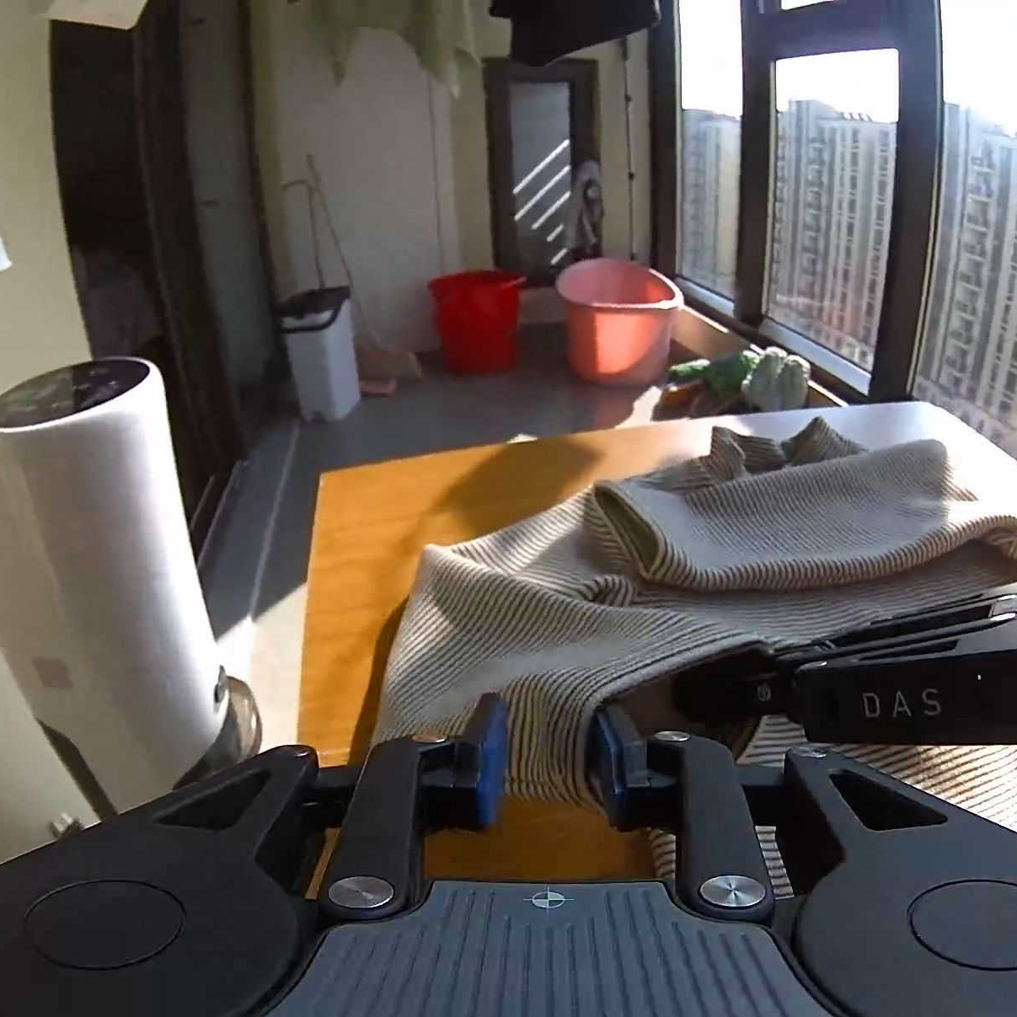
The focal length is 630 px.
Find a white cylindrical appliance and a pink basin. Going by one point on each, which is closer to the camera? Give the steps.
White cylindrical appliance: pixel (98, 540), depth ~ 24.5 cm
Pink basin: pixel (618, 321), depth ~ 185.8 cm
Comparison: 24.5 < 185.8
Answer: white cylindrical appliance
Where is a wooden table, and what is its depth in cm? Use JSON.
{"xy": [393, 523], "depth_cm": 40.4}
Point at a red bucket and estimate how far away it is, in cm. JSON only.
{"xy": [474, 321], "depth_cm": 201.0}
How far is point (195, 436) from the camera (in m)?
1.413
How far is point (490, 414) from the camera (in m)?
1.829
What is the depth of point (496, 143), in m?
1.987
